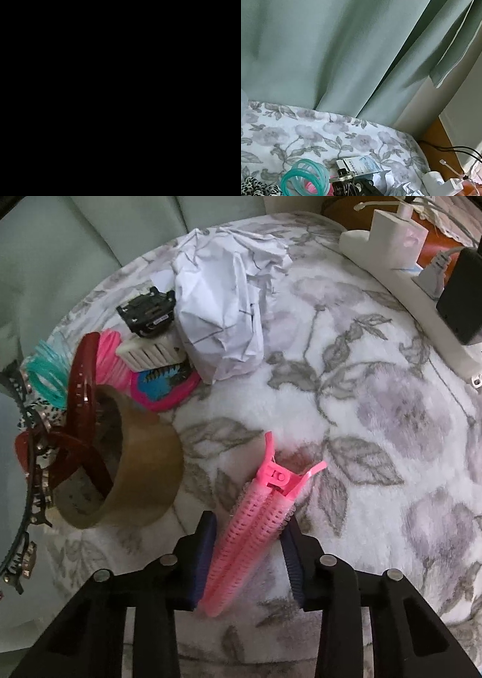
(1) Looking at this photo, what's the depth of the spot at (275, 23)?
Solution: ~311mm
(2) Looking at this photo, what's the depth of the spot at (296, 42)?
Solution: ~355mm
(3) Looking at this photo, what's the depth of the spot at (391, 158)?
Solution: ~457mm
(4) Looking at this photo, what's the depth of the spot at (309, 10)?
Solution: ~326mm
